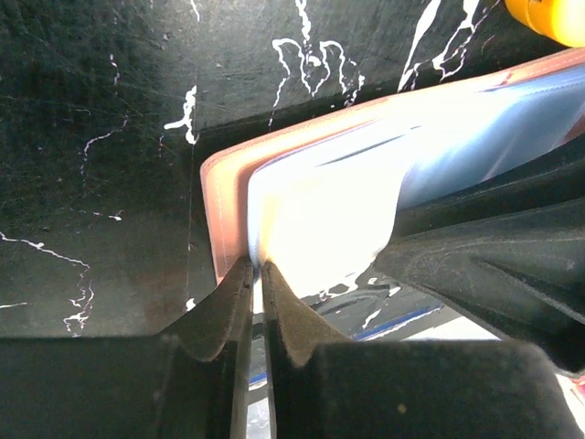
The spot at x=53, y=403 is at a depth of 0.028 m.
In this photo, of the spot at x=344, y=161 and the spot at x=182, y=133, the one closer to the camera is the spot at x=182, y=133.
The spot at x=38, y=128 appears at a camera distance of 0.079 m.
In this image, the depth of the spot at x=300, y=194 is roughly 0.129 m.
